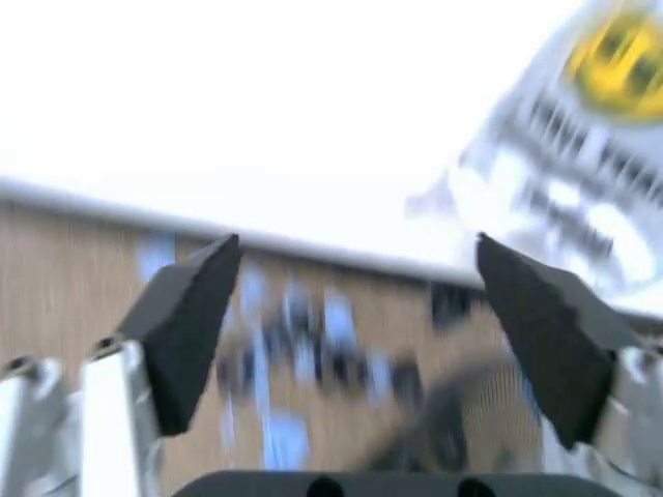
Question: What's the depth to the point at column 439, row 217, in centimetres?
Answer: 46.7 cm

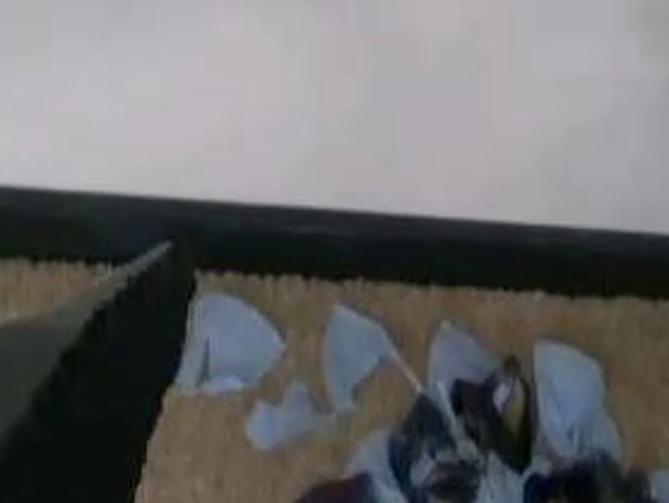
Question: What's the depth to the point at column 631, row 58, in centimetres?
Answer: 36.8 cm

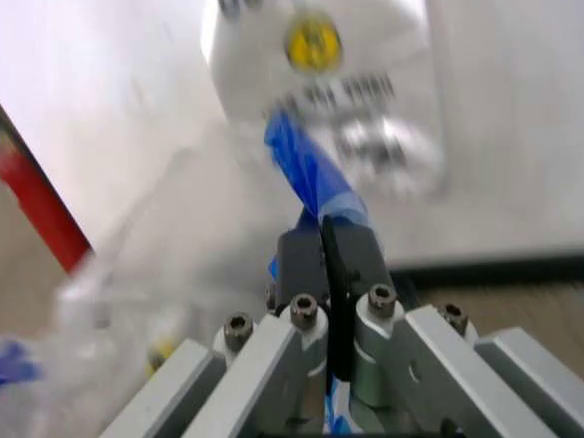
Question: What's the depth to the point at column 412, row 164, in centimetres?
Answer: 40.3 cm

